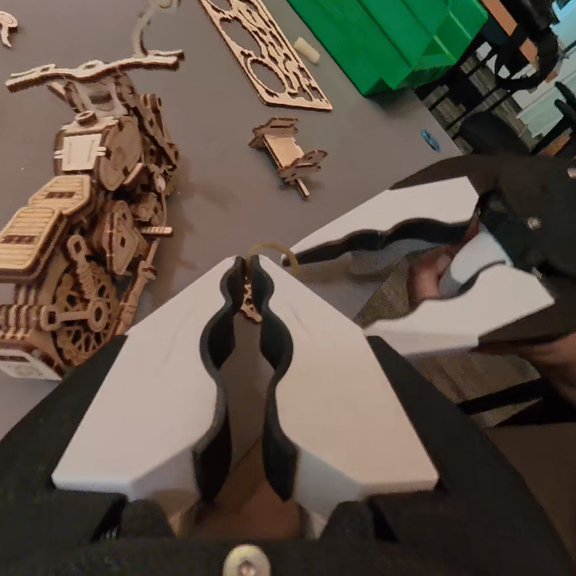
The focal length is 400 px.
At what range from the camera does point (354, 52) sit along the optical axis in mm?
410

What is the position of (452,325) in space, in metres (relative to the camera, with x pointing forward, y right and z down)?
(0.174, 0.067, 0.016)

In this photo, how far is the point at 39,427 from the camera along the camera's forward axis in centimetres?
6.8

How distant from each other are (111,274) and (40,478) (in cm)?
8.6

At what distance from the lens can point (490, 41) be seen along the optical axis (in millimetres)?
1418

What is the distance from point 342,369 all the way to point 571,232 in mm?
166

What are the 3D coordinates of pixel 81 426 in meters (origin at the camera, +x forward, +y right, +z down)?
(0.069, -0.038, 0.025)

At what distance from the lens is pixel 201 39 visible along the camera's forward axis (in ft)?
0.93

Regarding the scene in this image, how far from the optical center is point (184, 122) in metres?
0.23

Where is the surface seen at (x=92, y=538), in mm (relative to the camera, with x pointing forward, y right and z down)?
(54, -28, 36)

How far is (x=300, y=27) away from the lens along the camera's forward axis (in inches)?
16.03

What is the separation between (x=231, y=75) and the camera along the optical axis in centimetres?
28.3

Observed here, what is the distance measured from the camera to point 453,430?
75 millimetres

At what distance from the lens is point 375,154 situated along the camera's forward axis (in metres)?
0.38
